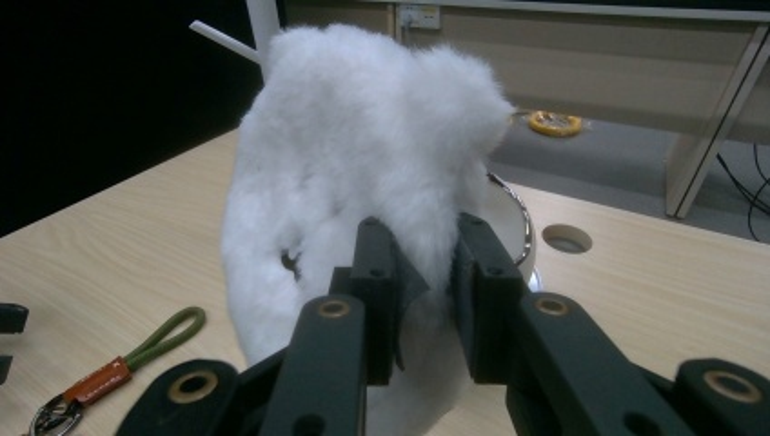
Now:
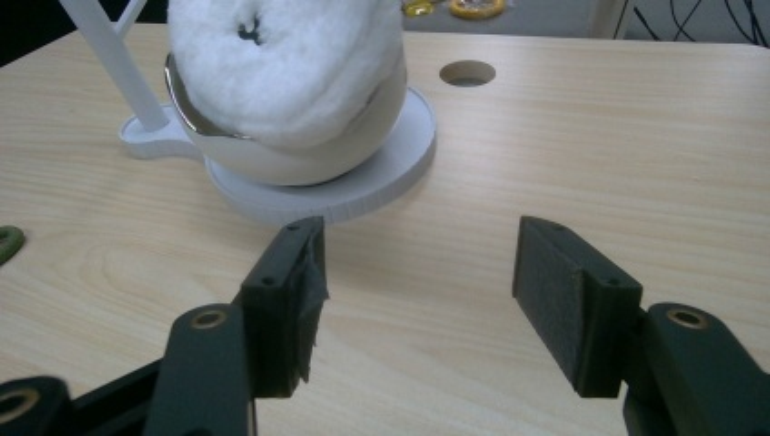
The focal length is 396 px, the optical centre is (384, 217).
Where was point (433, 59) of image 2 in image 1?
[534, 217]
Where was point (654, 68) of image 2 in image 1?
[741, 266]
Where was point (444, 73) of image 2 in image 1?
[545, 232]
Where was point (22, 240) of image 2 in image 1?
[204, 320]
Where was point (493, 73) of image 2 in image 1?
[589, 243]
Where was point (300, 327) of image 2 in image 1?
on the gripper
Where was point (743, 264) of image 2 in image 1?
out of view
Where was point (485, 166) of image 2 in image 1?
hidden
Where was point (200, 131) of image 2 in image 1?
hidden
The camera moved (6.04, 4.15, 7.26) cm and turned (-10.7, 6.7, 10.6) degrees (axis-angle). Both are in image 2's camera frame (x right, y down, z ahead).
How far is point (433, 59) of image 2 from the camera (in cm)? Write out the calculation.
Match in image 1: (534, 217)
Lens distortion: small
Corrected for the turn = (534, 217) rotated by (10.7, -6.7, -10.6) degrees = (477, 121)
Parallax in y = 121 - 59 = 62 px
Pixels from centre = 121 - 217 = -96 px
Depth = (focal length · move down - pixels from centre · move ahead) / parallax = (396 · 4.15 - (-96) · 7.26) / 62 = (1643.4 - (-696.96)) / 62 = 2340.36 / 62 = 37.7 cm
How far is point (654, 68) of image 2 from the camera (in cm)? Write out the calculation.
Match in image 1: (741, 266)
Lens distortion: small
Corrected for the turn = (741, 266) rotated by (10.7, -6.7, -10.6) degrees = (664, 134)
Parallax in y = 134 - 68 = 66 px
Pixels from centre = 134 - 217 = -83 px
Depth = (focal length · move down - pixels from centre · move ahead) / parallax = (396 · 4.15 - (-83) · 7.26) / 66 = (1643.4 - (-602.58)) / 66 = 2245.98 / 66 = 34.0 cm
